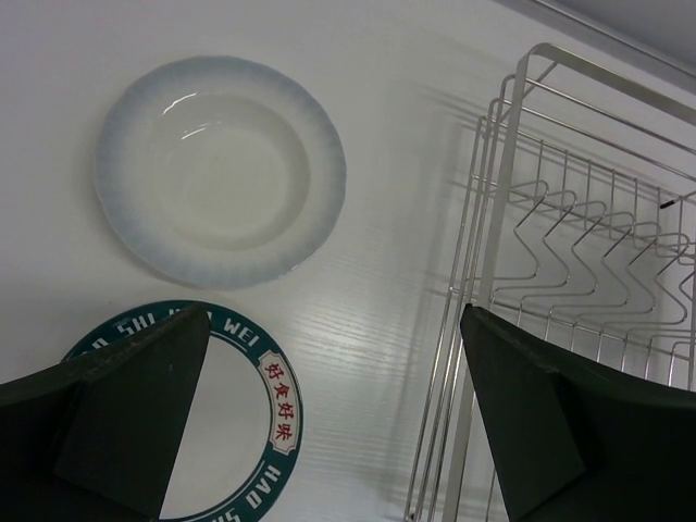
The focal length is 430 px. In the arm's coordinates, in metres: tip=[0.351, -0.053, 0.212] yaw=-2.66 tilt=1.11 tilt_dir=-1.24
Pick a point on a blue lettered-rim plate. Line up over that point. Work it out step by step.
Blue lettered-rim plate: at (257, 359)
Going straight down, the gripper lands at: (271, 337)
Error right in the picture ≈ -0.010 m
Error up in the picture ≈ -0.016 m
Picture right, in the arm's axes = (cos(yaw), sin(yaw)) = (cos(-2.66), sin(-2.66)) = (-0.886, -0.463)
Picture up, in the arm's axes = (-sin(yaw), cos(yaw)) = (0.463, -0.886)
Move = error right × picture right + error up × picture up = -0.010 × (-0.886, -0.463) + (-0.016) × (0.463, -0.886) = (0.001, 0.019) m
Target = tip + move = (0.351, -0.053) + (0.001, 0.019) = (0.352, -0.034) m
Length of the move = √(0.001² + 0.019²) = 0.019 m
Lined up before moving (within 0.02 m)? 0.019 < 0.02, so yes
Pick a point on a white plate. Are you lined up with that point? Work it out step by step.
White plate: at (221, 173)
Going straight down, the gripper lands at: (271, 337)
Error right in the picture ≈ -0.045 m
Error up in the picture ≈ 0.128 m
Picture right, in the arm's axes = (cos(yaw), sin(yaw)) = (cos(-2.66), sin(-2.66)) = (-0.886, -0.463)
Picture up, in the arm's axes = (-sin(yaw), cos(yaw)) = (0.463, -0.886)
Move = error right × picture right + error up × picture up = -0.045 × (-0.886, -0.463) + 0.128 × (0.463, -0.886) = (0.099, -0.093) m
Target = tip + move = (0.351, -0.053) + (0.099, -0.093) = (0.450, -0.146) m
Length of the move = √(0.099² + (-0.093)²) = 0.136 m
Lined up (within 0.02 m)? 0.136 ≥ 0.02, so no
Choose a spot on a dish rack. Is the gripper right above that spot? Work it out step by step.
Dish rack: at (576, 249)
Going straight down, the gripper lands at: (271, 337)
Error right in the picture ≈ 0.304 m
Error up in the picture ≈ 0.090 m
Picture right, in the arm's axes = (cos(yaw), sin(yaw)) = (cos(-2.66), sin(-2.66)) = (-0.886, -0.463)
Picture up, in the arm's axes = (-sin(yaw), cos(yaw)) = (0.463, -0.886)
Move = error right × picture right + error up × picture up = 0.304 × (-0.886, -0.463) + 0.090 × (0.463, -0.886) = (-0.228, -0.220) m
Target = tip + move = (0.351, -0.053) + (-0.228, -0.220) = (0.123, -0.273) m
Length of the move = √((-0.228)² + (-0.220)²) = 0.317 m
Lined up (within 0.02 m)? 0.317 ≥ 0.02, so no
